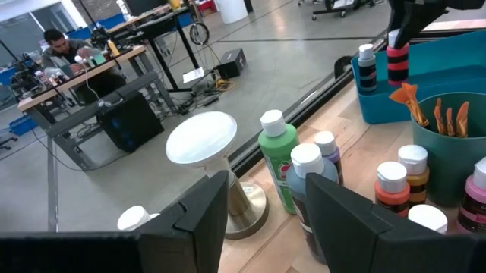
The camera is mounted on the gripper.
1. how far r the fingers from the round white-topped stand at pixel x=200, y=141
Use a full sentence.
The round white-topped stand is located 196 mm from the end effector's fingertips.
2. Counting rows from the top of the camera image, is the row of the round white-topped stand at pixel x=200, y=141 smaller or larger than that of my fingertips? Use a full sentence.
The row number is smaller for the round white-topped stand at pixel x=200, y=141.
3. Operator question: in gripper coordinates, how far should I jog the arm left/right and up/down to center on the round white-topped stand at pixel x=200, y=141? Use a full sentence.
Move the gripper 65 mm to the left and 48 mm down.
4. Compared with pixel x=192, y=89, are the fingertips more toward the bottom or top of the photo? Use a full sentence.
The fingertips are closer to the bottom edge than pixel x=192, y=89.
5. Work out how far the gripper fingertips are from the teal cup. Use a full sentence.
The separation between the fingertips and the teal cup measures 242 mm.
